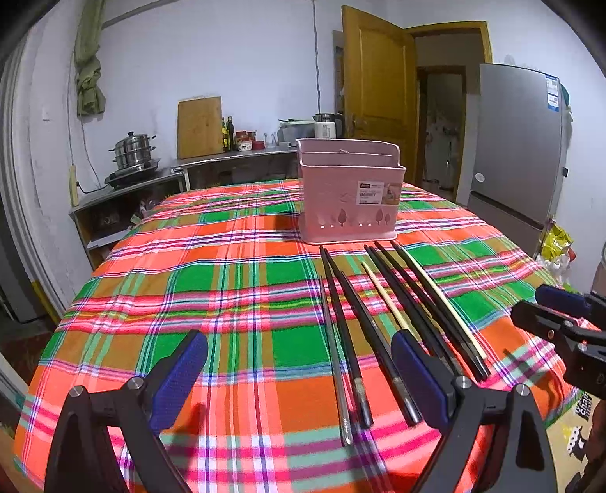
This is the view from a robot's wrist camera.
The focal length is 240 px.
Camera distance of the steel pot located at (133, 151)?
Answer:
105.7 cm.
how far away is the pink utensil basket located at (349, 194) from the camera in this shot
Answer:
31.0 cm.
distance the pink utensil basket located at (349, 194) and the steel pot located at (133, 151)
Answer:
137.3 cm.
